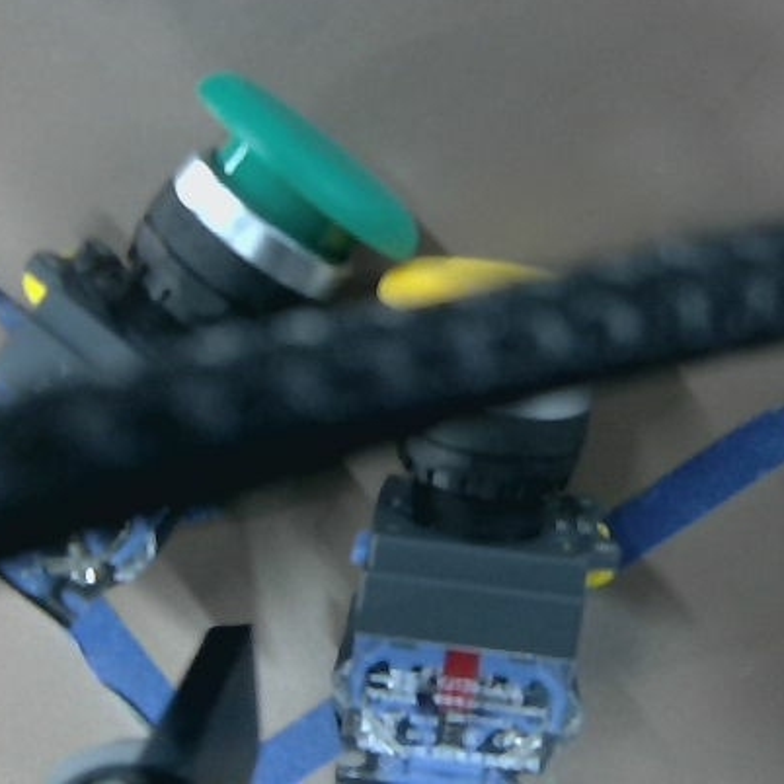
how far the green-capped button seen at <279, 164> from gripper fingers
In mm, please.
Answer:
94
